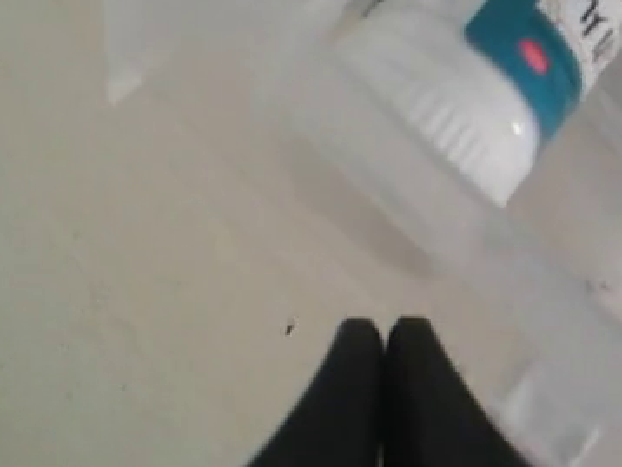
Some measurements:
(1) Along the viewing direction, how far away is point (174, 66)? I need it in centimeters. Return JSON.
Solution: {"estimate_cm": 29.2}
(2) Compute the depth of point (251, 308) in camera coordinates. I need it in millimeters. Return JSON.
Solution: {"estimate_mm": 277}
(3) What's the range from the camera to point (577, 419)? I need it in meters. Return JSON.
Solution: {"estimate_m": 0.301}
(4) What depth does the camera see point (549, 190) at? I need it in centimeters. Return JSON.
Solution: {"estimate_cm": 32.2}
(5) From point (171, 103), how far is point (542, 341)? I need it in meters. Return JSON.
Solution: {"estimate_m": 0.154}
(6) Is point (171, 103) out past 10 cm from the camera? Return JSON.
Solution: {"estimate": true}
